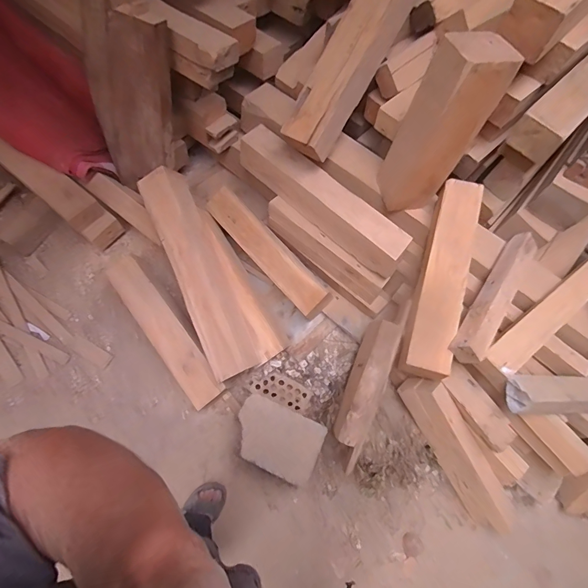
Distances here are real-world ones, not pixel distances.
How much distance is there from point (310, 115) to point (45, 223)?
4.323ft

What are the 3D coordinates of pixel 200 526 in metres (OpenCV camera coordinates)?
(-0.302, 0.754, 1.234)

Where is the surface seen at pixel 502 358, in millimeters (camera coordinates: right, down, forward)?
(590, 182, 1075)

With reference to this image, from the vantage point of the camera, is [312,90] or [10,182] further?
[10,182]

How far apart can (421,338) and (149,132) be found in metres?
1.267

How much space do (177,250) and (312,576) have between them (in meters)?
1.163

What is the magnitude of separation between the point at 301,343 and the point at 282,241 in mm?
416

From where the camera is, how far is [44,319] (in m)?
1.584

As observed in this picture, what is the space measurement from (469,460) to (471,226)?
0.782 meters

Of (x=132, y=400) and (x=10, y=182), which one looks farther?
(x=10, y=182)

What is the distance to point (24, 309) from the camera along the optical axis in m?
1.591

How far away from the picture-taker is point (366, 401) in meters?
1.139

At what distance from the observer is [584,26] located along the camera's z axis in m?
1.104

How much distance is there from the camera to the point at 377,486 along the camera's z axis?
50.48 inches

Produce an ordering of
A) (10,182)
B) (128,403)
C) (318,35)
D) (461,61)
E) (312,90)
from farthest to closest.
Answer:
(10,182) → (318,35) → (128,403) → (312,90) → (461,61)

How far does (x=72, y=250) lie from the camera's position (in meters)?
1.734

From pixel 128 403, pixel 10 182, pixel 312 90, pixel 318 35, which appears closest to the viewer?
pixel 312 90

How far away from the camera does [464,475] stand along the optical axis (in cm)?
130.1

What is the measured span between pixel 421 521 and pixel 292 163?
1.389 meters

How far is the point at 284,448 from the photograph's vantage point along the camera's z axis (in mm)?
1212

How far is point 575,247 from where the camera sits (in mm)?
1526

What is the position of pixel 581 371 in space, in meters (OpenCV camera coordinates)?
(0.918, 0.247, 1.215)

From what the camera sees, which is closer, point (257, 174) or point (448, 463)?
point (448, 463)
